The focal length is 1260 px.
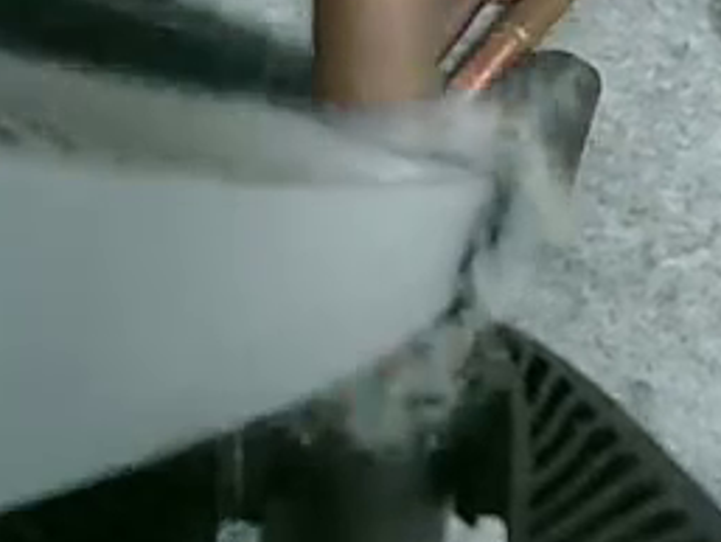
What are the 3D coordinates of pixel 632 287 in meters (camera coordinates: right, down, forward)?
(0.052, 0.003, 0.239)

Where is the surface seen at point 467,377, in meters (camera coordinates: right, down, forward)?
(0.010, 0.010, 0.116)

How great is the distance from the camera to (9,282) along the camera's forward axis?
62mm

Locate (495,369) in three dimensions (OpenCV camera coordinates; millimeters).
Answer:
(12, 9, 118)

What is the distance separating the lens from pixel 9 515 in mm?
96

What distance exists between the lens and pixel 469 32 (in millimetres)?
270

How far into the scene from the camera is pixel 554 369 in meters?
0.118

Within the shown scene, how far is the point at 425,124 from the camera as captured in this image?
0.343ft

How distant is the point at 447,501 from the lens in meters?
0.121

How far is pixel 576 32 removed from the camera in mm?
277

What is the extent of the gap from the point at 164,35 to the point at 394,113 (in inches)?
0.79

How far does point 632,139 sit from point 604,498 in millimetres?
171

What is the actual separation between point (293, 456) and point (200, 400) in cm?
4.4

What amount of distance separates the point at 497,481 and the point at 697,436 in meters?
0.121

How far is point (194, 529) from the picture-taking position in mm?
98

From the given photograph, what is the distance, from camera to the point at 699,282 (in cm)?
24.3

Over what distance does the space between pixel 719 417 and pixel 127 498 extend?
0.151m

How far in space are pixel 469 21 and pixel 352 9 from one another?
176mm
